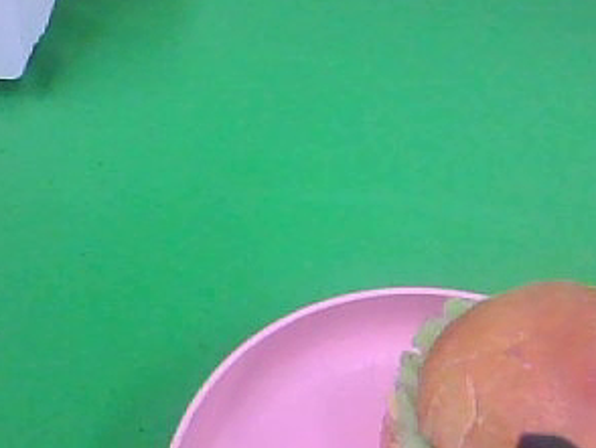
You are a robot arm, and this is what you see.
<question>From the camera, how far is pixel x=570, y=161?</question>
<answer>Roughly 527 mm.</answer>
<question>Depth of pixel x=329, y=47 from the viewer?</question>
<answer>Roughly 572 mm.</answer>
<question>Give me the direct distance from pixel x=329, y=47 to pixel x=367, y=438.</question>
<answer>Roughly 247 mm.</answer>
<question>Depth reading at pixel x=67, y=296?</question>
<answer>Roughly 443 mm.</answer>
